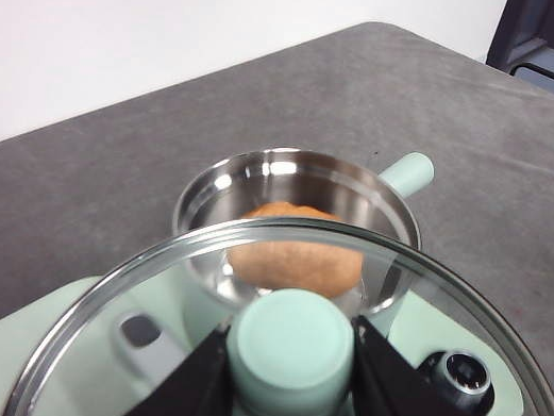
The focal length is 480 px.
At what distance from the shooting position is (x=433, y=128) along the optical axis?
0.675 metres

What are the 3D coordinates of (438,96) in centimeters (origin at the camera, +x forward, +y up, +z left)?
(74.7, 17.3, -25.0)

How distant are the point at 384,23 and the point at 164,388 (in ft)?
3.196

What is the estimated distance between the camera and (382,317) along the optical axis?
191 mm

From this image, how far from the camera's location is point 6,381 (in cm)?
26.7

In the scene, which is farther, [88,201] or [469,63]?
[469,63]

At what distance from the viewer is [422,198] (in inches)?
22.01

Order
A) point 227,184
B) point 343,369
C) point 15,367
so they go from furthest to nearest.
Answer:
point 227,184 → point 15,367 → point 343,369

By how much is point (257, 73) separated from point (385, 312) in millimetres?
617

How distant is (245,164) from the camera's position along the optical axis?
0.353 metres

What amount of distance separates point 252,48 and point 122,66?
226 millimetres

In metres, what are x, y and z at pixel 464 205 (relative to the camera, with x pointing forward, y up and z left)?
(0.555, 0.002, -0.217)

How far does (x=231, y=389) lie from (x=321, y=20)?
0.839 metres

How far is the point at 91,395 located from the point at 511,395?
0.278 metres

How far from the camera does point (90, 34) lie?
58.3 centimetres

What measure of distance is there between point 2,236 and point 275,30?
524 mm

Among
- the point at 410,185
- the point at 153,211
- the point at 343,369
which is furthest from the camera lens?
the point at 153,211

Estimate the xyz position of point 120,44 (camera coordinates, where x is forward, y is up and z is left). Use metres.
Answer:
(0.616, 0.204, 0.194)

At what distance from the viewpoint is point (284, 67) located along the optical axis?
77.2cm

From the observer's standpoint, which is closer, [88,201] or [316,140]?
[88,201]

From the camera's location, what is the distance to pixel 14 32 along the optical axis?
0.524 meters

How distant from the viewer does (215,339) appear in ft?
0.351

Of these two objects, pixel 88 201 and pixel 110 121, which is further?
pixel 110 121
